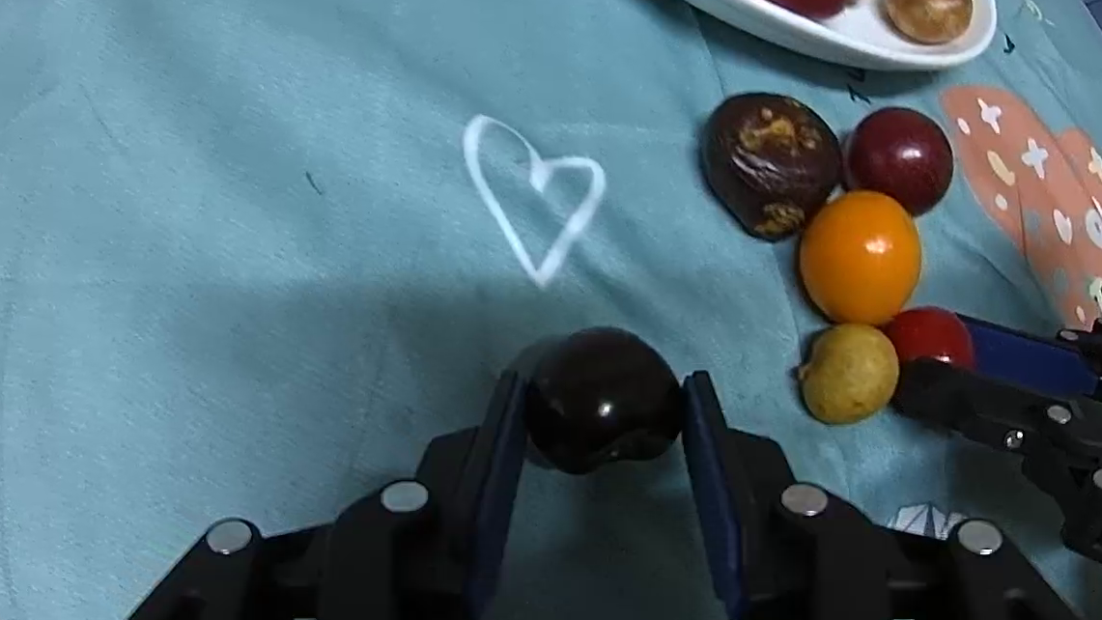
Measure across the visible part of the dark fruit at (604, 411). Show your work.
Physical span: about 2.7 cm
Edges: (586, 330), (615, 460)
Span in pixels = sqrt((615 - 586)^2 + (460 - 330)^2) = 133 px
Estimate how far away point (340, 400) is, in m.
0.127
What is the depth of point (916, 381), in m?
0.146
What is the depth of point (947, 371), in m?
0.140
